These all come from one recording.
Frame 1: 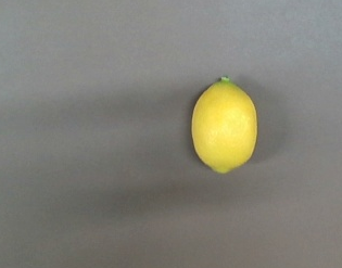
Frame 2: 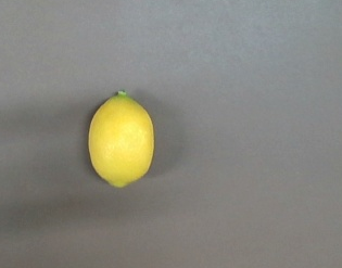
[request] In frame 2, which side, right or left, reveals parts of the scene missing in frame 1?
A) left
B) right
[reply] B) right
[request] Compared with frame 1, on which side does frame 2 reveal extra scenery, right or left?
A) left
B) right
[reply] B) right
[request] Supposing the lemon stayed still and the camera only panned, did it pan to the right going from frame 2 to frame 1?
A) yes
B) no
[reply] B) no
